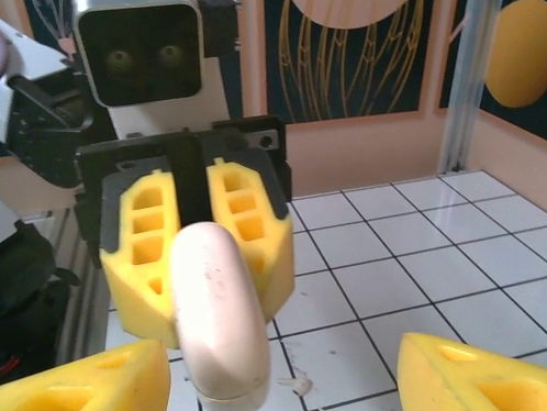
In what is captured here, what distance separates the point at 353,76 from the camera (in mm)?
788

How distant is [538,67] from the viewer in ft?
2.284

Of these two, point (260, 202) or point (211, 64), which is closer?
point (260, 202)

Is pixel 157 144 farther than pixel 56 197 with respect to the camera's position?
No

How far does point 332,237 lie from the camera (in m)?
0.679

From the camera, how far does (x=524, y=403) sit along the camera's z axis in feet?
0.231

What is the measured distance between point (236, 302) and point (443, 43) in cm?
83.0

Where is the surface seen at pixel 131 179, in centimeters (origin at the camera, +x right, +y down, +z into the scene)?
(-5.6, -1.0, 17.0)

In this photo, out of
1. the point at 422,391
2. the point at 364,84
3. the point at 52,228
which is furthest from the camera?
the point at 364,84

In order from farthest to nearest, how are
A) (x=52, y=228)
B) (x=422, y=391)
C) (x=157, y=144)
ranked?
(x=52, y=228), (x=157, y=144), (x=422, y=391)

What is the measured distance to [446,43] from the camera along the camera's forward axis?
2.629 feet

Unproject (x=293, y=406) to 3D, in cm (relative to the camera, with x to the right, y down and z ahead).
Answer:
(2.0, 20.0, 43.3)

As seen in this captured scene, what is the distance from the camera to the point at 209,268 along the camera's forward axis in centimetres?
11.5

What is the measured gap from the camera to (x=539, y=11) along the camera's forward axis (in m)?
0.678

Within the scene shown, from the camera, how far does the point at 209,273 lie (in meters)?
0.114

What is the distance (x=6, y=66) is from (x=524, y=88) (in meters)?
0.763

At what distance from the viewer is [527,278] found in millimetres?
584

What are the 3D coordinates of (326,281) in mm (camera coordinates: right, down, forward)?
(72, 103, 590)

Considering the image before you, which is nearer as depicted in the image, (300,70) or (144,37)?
(144,37)

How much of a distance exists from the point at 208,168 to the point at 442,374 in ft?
0.416

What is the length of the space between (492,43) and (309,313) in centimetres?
60.9

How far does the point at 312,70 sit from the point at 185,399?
564mm

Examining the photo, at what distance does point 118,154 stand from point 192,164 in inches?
1.27
